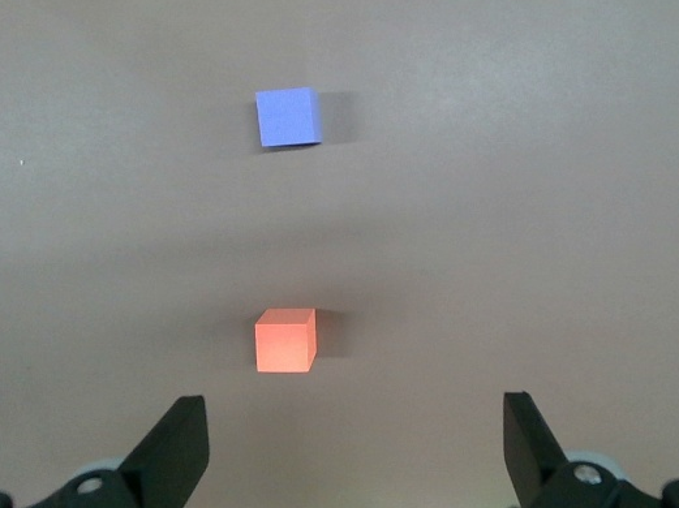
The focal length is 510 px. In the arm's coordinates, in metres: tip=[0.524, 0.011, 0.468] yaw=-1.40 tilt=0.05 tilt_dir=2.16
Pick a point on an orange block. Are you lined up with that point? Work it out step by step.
Orange block: pixel (286, 331)
Going straight down, the gripper lands at: (392, 216)
Offset right in the picture ≈ -0.124 m
Offset up in the picture ≈ -0.126 m
Picture right, in the arm's axes = (cos(yaw), sin(yaw)) = (cos(-1.40), sin(-1.40)) = (0.170, -0.985)
Picture up, in the arm's axes = (-sin(yaw), cos(yaw)) = (0.985, 0.170)
Move = offset right × picture right + offset up × picture up = -0.124 × (0.170, -0.985) + (-0.126) × (0.985, 0.170) = (-0.145, 0.101) m
Goal = tip + move = (0.524, 0.011) + (-0.145, 0.101) = (0.379, 0.112) m
Distance to move = √((-0.145)² + 0.101²) = 0.177 m
Lined up (within 0.02 m)? 0.177 ≥ 0.02, so no
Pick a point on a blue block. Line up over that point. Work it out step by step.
Blue block: pixel (288, 112)
Going straight down, the gripper lands at: (392, 216)
Offset right in the picture ≈ -0.109 m
Offset up in the picture ≈ 0.124 m
Picture right, in the arm's axes = (cos(yaw), sin(yaw)) = (cos(-1.40), sin(-1.40)) = (0.170, -0.985)
Picture up, in the arm's axes = (-sin(yaw), cos(yaw)) = (0.985, 0.170)
Move = offset right × picture right + offset up × picture up = -0.109 × (0.170, -0.985) + 0.124 × (0.985, 0.170) = (0.104, 0.128) m
Goal = tip + move = (0.524, 0.011) + (0.104, 0.128) = (0.628, 0.139) m
Distance to move = √(0.104² + 0.128²) = 0.165 m
Lined up before moving (within 0.02 m)? 0.165 ≥ 0.02, so no
